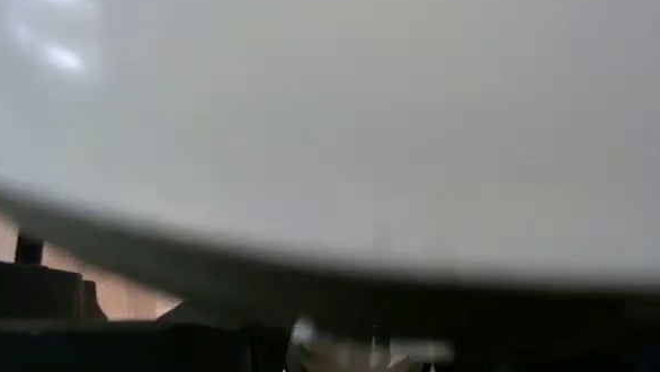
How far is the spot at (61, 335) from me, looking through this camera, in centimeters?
3.4 centimeters.
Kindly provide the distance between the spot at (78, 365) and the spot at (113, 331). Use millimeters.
5 millimeters.
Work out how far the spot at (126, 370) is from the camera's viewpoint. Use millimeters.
35 millimeters.
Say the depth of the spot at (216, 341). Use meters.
0.047 meters.
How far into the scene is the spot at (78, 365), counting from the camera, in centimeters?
3.4 centimeters.
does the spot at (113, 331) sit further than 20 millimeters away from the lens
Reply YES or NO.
YES.
